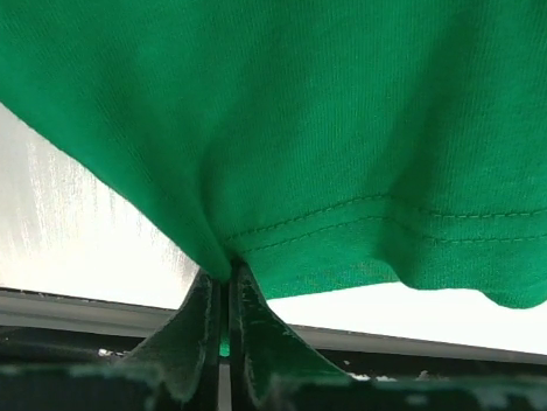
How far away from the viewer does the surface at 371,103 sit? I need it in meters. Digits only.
0.113
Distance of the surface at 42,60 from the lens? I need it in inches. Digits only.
4.1
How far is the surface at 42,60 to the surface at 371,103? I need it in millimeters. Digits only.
72
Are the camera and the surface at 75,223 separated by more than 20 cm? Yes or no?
No
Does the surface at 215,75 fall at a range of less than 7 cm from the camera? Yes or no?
No
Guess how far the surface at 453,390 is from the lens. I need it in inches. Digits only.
1.3
